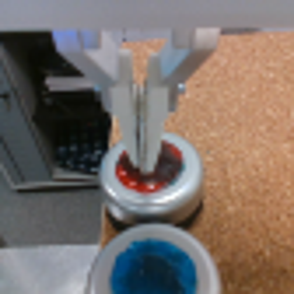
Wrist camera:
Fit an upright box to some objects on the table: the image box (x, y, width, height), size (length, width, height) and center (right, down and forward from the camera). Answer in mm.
- silver metal container: [102, 133, 101, 91]; [65, 58, 37]; [4, 29, 246] mm

